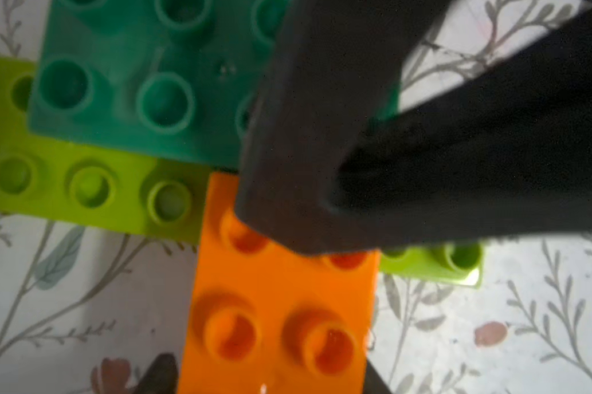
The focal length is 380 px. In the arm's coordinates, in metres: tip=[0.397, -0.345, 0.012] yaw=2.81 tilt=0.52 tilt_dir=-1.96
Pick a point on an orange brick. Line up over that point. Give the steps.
Orange brick: pixel (279, 350)
Spot straight below the gripper: (267, 371)
Gap right in the picture ≈ 0.001 m
Gap up in the picture ≈ 0.015 m
Picture right, in the arm's axes = (cos(yaw), sin(yaw)) = (cos(2.81), sin(2.81)) = (-0.946, 0.326)
Picture up, in the arm's axes = (-sin(yaw), cos(yaw)) = (-0.326, -0.946)
Move = gap right * picture right + gap up * picture up = 0.001 * (-0.946, 0.326) + 0.015 * (-0.326, -0.946) = (-0.006, -0.014) m
New position = tip + move = (0.397, -0.345) + (-0.006, -0.014) = (0.391, -0.359) m
Length of the move = sqrt((-0.006)^2 + (-0.014)^2) = 0.015 m
Lined up already (within 0.02 m)? 0.015 < 0.02, so yes
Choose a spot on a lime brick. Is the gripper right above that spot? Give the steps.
Lime brick: pixel (51, 177)
Spot straight below the gripper: (267, 371)
Gap right in the picture ≈ -0.047 m
Gap up in the picture ≈ 0.045 m
Picture right, in the arm's axes = (cos(yaw), sin(yaw)) = (cos(2.81), sin(2.81)) = (-0.946, 0.326)
Picture up, in the arm's axes = (-sin(yaw), cos(yaw)) = (-0.326, -0.946)
Move = gap right * picture right + gap up * picture up = -0.047 * (-0.946, 0.326) + 0.045 * (-0.326, -0.946) = (0.030, -0.058) m
New position = tip + move = (0.397, -0.345) + (0.030, -0.058) = (0.427, -0.403) m
Length of the move = sqrt(0.030^2 + (-0.058)^2) = 0.065 m
Lined up (within 0.02 m)? 0.065 >= 0.02, so no
